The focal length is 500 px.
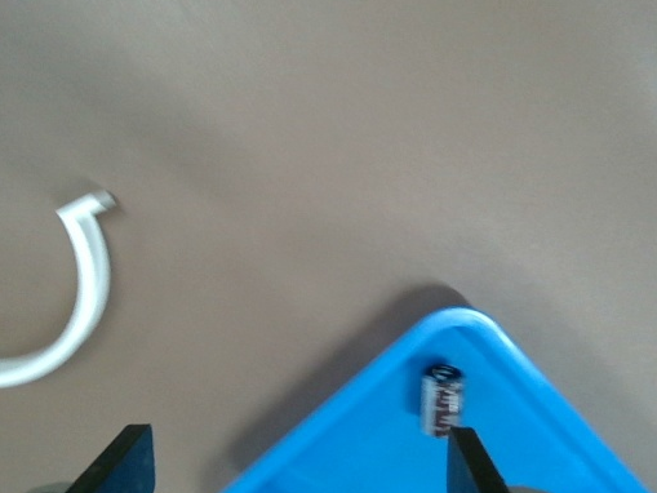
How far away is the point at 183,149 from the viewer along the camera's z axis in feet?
1.087

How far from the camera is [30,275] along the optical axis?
343 millimetres

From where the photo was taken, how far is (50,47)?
1.027ft

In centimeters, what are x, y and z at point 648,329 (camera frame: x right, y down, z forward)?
(24.9, 6.5, 38.2)

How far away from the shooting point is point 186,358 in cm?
36.4

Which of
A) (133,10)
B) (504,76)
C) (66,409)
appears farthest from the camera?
(66,409)

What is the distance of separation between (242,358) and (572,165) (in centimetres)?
27.3

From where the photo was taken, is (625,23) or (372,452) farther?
(372,452)

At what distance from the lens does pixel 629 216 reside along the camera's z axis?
36.0 centimetres

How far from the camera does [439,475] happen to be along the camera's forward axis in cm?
39.7

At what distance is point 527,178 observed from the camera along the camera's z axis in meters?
0.349

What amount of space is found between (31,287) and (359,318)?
0.231 meters

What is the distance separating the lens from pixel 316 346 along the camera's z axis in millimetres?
368

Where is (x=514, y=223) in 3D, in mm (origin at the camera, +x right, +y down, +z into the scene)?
(133, -16, 356)

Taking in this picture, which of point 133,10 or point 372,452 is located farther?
point 372,452

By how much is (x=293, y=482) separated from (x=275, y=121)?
0.275 meters

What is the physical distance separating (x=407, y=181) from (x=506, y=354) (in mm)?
139

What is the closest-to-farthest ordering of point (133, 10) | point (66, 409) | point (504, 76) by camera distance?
point (133, 10) < point (504, 76) < point (66, 409)

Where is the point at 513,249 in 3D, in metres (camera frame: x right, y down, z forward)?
(0.133, 0.003, 0.360)

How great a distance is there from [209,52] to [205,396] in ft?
0.793

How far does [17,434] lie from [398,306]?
301 millimetres

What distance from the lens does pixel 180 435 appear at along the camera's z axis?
14.87 inches

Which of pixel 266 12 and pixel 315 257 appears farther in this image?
pixel 315 257
